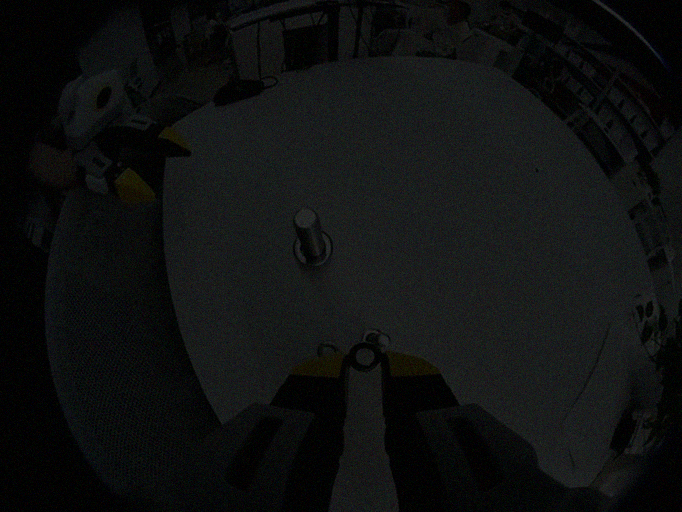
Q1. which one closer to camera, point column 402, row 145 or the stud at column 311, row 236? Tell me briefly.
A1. The closer one is the stud at column 311, row 236.

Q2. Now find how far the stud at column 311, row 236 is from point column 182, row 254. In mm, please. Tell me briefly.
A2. roughly 177 millimetres

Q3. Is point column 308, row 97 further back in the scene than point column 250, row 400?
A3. Yes.

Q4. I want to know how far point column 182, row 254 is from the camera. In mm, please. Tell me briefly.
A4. The depth is 208 millimetres.

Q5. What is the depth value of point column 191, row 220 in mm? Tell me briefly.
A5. 225 millimetres.

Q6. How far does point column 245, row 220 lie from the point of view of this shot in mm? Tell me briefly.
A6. It's about 227 millimetres away.

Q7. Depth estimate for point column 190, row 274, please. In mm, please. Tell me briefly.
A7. Roughly 200 millimetres from the viewpoint.

